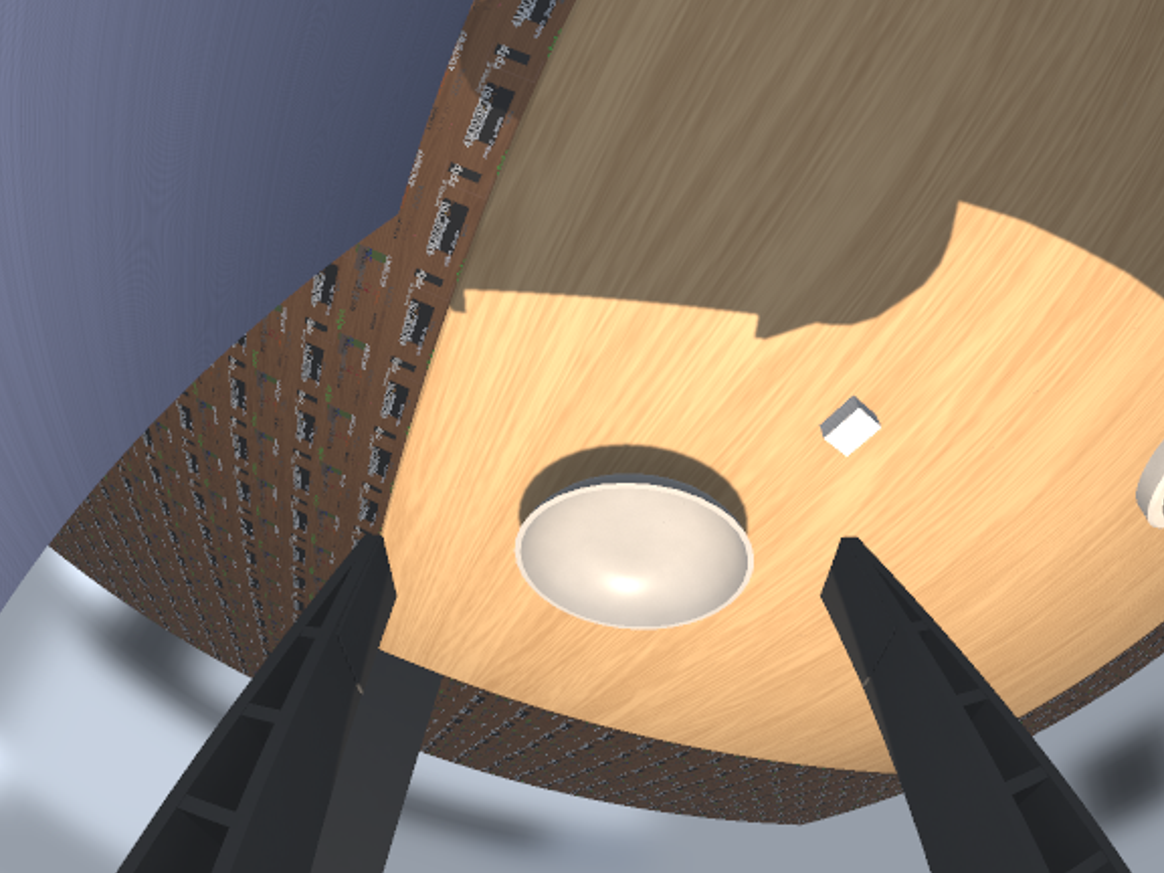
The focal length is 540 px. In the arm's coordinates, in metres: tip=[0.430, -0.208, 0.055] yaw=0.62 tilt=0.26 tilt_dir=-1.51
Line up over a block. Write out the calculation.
Block: at (849, 425)
Spot straight below the gripper: (644, 300)
Gap right in the image ≈ 0.095 m
Gap up in the image ≈ -0.041 m
Image right, in the arm's axes = (cos(yaw), sin(yaw)) = (cos(0.62), sin(0.62)) = (0.814, 0.581)
Image up, in the arm's axes = (-sin(yaw), cos(yaw)) = (-0.581, 0.814)
Move = gap right * image right + gap up * image up = 0.095 * (0.814, 0.581) + (-0.041) * (-0.581, 0.814) = (0.101, 0.022) m
Goal = tip + move = (0.430, -0.208) + (0.101, 0.022) = (0.531, -0.186) m
Length of the move = sqrt(0.101^2 + 0.022^2) = 0.103 m
Lined up already (within 0.02 m)? 0.103 >= 0.02, so no
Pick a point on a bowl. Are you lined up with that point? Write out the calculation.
Bowl: at (635, 552)
Spot straight below the gripper: (644, 300)
Gap right in the image ≈ 0.010 m
Gap up in the image ≈ -0.147 m
Image right, in the arm's axes = (cos(yaw), sin(yaw)) = (cos(0.62), sin(0.62)) = (0.814, 0.581)
Image up, in the arm's axes = (-sin(yaw), cos(yaw)) = (-0.581, 0.814)
Move = gap right * image right + gap up * image up = 0.010 * (0.814, 0.581) + (-0.147) * (-0.581, 0.814) = (0.094, -0.114) m
Goal = tip + move = (0.430, -0.208) + (0.094, -0.114) = (0.524, -0.322) m
Length of the move = sqrt(0.094^2 + (-0.114)^2) = 0.148 m
Lined up (within 0.02 m)? 0.148 >= 0.02, so no
